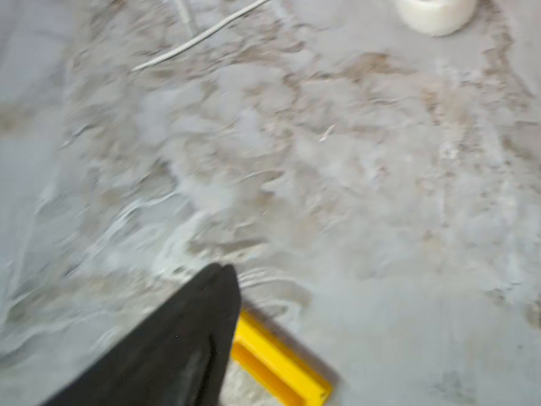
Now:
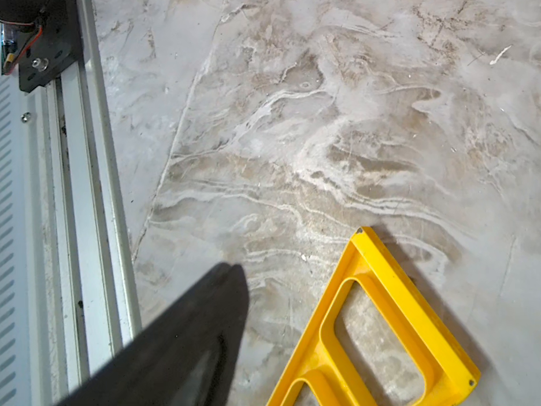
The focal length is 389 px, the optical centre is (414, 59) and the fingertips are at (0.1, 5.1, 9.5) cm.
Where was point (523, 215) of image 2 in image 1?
[354, 252]
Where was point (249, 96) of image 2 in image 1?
[100, 214]
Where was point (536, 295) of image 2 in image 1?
[367, 311]
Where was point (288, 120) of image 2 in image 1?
[144, 228]
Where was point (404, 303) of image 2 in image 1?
[269, 355]
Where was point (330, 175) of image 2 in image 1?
[191, 267]
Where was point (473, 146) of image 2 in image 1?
[313, 209]
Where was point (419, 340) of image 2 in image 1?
[282, 382]
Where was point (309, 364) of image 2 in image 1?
out of view
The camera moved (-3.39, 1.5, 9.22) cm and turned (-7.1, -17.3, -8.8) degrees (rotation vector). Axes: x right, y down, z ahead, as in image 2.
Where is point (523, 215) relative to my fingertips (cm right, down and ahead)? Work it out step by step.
In image 1: (354, 252)
Lens distortion: small
With the camera's turn undone = (354, 252) rotated by (7.1, 17.3, 8.8) degrees = (448, 192)
Disparity in x = 448 - 523 = -75 px
Pixels from centre = 448 - 414 = 34 px
Depth = (focal length * move right - pixels from centre * move ahead) / disparity = (389 * (-3.39) - 34 * 9.22) / (-75) = (-1318.71 - 313.48) / (-75) = -1632.19 / (-75) = 21.8 cm
Right of the camera ≈ 6.1 cm
Down from the camera ≈ 8.1 cm
Offset = (right, down, depth) - fingertips = (6.1, 8.1, 21.8) - (0.1, 5.1, 9.5) = (6.0, 3.0, 12.3) cm
Between the fingers? no
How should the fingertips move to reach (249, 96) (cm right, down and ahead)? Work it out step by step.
In image 1: (100, 214)
Lens distortion: small, but non-square pixels can throw off triangulation
Estimated depth ≈ 31.4 cm
Right of the camera ≈ -13.3 cm
Down from the camera ≈ 2.8 cm
Offset = (right, down, depth) - fingertips = (-13.3, 2.8, 31.4) - (0.1, 5.1, 9.5) = (-13.4, -2.3, 21.9) cm
Between the fingers? no
